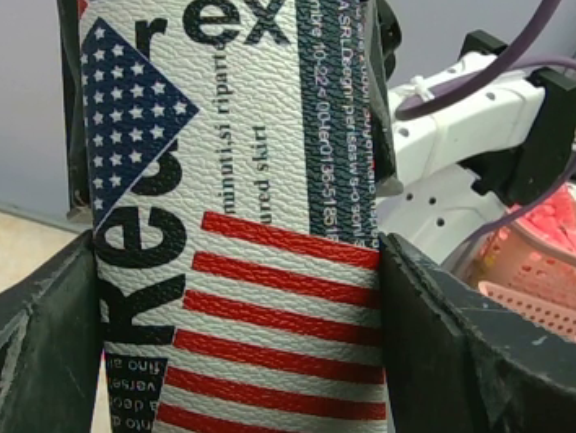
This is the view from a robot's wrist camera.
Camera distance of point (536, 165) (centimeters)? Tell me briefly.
Roughly 49.3 cm.
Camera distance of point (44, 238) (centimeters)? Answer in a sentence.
I'd say 75.8 cm.
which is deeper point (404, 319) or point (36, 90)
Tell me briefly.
Point (36, 90), I'd say.
